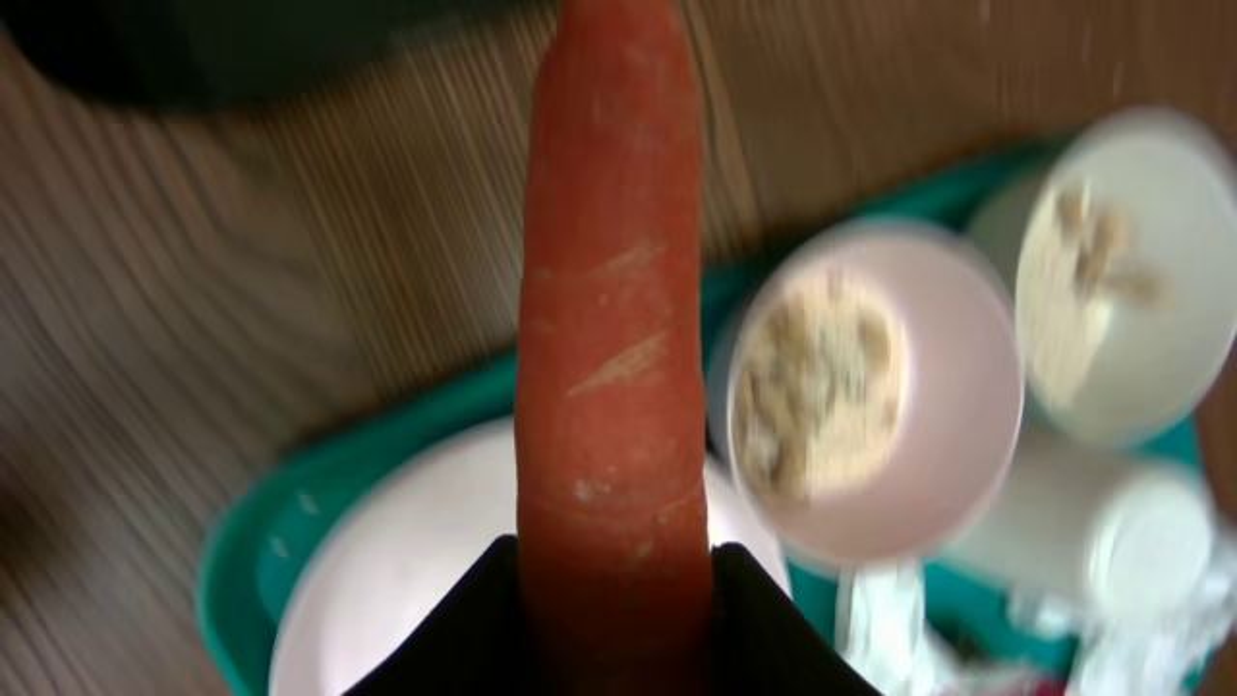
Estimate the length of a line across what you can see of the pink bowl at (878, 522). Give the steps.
Real size: about 11.7 cm
Edge pixels: (747, 496), (1003, 290)
Size in the image = sqrt((1003 - 747)^2 + (496 - 290)^2) = 329 px
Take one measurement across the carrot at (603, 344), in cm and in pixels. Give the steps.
Real size: about 2.3 cm
Edge pixels: (518, 346), (698, 343)
Size in the image = sqrt((698 - 518)^2 + (346 - 343)^2) = 180 px
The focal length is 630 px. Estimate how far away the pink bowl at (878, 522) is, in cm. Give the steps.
Distance from the camera = focal length * real size / size in the image = 630 * 11.7 / 329 = 22.4 cm
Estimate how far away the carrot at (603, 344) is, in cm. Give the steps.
Distance from the camera = focal length * real size / size in the image = 630 * 2.3 / 180 = 8.1 cm
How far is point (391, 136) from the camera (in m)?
0.21
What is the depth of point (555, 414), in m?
0.08
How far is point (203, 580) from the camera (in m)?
0.20
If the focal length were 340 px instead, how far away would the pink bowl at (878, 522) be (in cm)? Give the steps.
Distance from the camera = focal length * real size / size in the image = 340 * 11.7 / 329 = 12.1 cm
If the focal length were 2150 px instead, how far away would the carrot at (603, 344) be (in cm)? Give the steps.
Distance from the camera = focal length * real size / size in the image = 2150 * 2.3 / 180 = 27.5 cm
